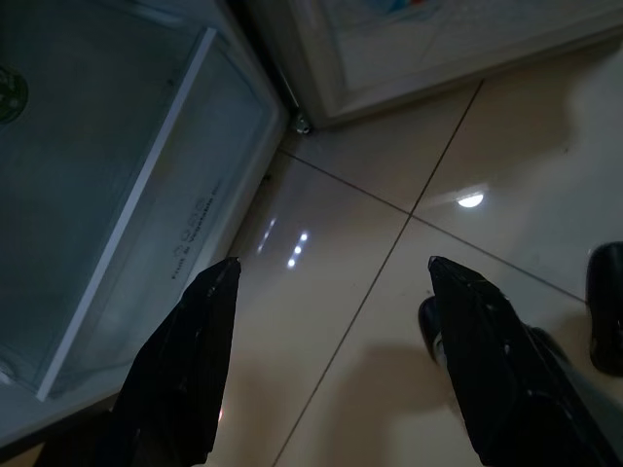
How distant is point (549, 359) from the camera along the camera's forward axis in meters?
0.072

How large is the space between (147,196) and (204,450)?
366 millimetres

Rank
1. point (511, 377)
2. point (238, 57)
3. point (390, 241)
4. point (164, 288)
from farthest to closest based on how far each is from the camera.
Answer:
point (390, 241) > point (164, 288) > point (238, 57) > point (511, 377)

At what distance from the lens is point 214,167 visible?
518 millimetres

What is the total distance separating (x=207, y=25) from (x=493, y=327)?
16.00 inches

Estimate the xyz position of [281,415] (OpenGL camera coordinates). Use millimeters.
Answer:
(-52, -288, -627)

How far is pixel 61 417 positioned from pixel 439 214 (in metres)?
0.541

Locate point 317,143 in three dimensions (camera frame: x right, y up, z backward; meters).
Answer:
(0.005, 0.143, -0.641)

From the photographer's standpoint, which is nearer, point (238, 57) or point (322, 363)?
point (238, 57)

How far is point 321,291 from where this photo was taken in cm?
62.9

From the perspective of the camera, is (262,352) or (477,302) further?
(262,352)

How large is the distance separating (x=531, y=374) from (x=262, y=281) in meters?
0.589

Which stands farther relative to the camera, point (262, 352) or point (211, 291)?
point (262, 352)

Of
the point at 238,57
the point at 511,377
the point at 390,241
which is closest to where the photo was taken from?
the point at 511,377

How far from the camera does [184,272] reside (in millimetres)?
562

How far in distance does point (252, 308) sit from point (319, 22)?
427 mm

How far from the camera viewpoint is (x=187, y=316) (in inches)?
3.19

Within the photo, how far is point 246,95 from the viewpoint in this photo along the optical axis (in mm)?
509

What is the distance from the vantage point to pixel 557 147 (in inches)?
22.97

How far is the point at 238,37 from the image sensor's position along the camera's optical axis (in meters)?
0.398

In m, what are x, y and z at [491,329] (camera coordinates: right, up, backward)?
(0.034, -0.019, -0.078)

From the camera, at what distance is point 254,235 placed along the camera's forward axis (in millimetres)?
648

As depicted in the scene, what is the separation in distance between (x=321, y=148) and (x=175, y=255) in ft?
0.918
